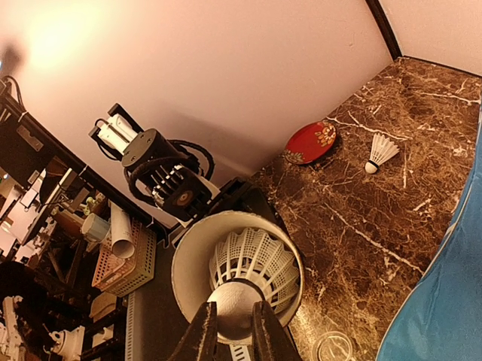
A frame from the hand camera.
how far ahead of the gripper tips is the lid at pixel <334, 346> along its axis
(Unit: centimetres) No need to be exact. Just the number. 12
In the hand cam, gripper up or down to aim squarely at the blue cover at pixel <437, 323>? down
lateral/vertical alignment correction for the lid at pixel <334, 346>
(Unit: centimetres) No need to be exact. right: 15 and down: 28
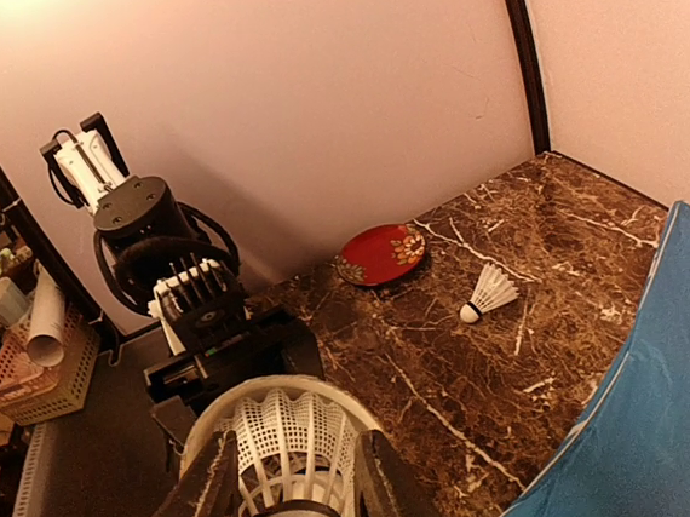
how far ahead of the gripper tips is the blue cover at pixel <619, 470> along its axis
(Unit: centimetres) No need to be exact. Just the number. 8
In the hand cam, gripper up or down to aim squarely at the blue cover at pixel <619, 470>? down
